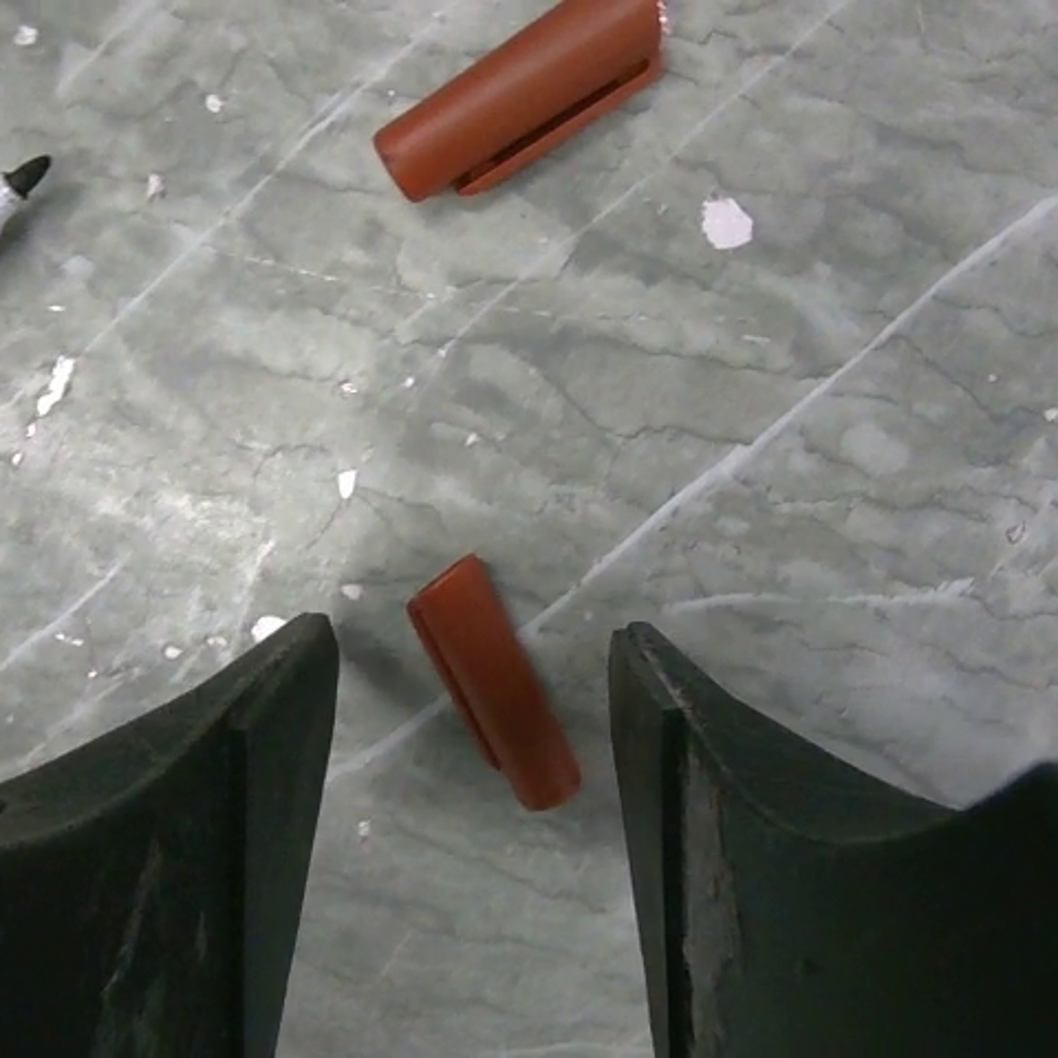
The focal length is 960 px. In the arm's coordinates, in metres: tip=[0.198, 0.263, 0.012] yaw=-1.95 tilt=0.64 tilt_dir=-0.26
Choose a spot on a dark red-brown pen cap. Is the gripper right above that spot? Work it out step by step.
Dark red-brown pen cap: at (455, 611)
Going straight down, the gripper lands at: (471, 644)
Error right in the picture ≈ -0.002 m
Error up in the picture ≈ 0.006 m
Picture right, in the arm's axes = (cos(yaw), sin(yaw)) = (cos(-1.95), sin(-1.95)) = (-0.370, -0.929)
Picture up, in the arm's axes = (-sin(yaw), cos(yaw)) = (0.929, -0.370)
Move = error right × picture right + error up × picture up = -0.002 × (-0.370, -0.929) + 0.006 × (0.929, -0.370) = (0.006, 0.000) m
New position = tip + move = (0.198, 0.263) + (0.006, 0.000) = (0.204, 0.263) m
Distance to move = √(0.006² + 0.000²) = 0.006 m
Lined up (within 0.02 m)? 0.006 < 0.02, so yes
